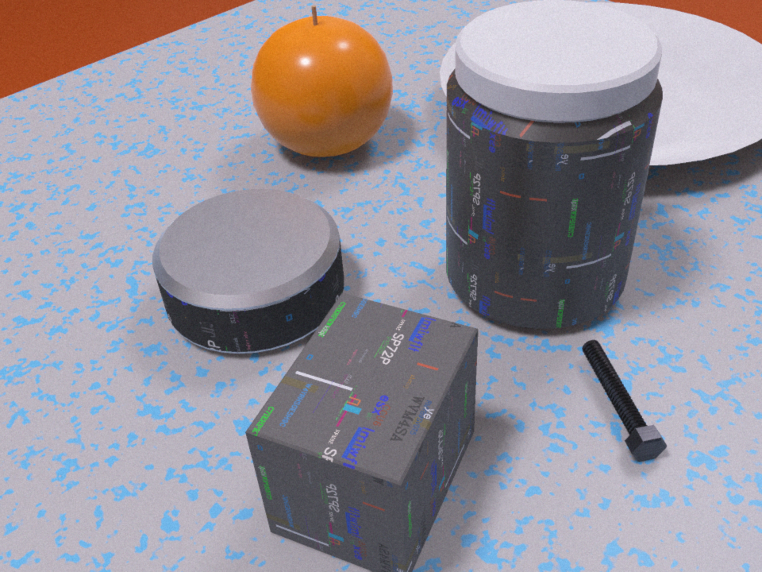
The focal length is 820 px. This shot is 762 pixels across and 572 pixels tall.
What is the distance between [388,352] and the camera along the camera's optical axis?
0.279 meters

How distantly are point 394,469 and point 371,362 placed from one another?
4.4 cm

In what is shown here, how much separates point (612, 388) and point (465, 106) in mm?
126

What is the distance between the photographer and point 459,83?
0.317 m

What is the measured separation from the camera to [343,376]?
271 millimetres

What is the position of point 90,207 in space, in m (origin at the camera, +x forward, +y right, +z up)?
(0.454, -0.162, 0.043)

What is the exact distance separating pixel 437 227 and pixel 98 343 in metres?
0.176

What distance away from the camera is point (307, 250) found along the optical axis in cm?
36.0

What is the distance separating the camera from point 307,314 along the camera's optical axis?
358mm

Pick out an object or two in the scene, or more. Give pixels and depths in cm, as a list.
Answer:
- bolt (625, 407): 31.9 cm
- jar (548, 158): 30.1 cm

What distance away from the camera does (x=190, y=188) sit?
0.464 m

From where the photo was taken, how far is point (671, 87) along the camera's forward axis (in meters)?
0.514

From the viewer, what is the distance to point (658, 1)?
2188 mm

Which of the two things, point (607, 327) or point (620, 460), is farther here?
point (607, 327)

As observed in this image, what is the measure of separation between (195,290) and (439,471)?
0.432ft

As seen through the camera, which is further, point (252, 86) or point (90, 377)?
point (252, 86)

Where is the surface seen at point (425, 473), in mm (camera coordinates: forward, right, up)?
(264, 15, -60)

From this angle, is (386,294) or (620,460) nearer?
(620,460)
